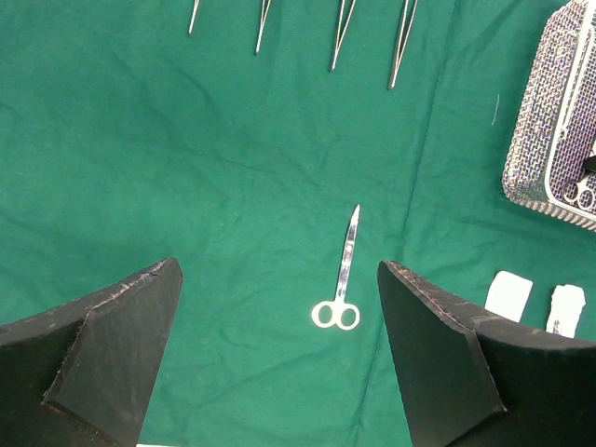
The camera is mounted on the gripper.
Q1. How much lateral travel brings the tool tip in line with the scissors at [346, 270] in cm?
A1. 6.5 cm right

Q2. Along the direction of approach, how far does the scissors at [346, 270] lie ahead of the tips in cm?
A2. 13.4 cm

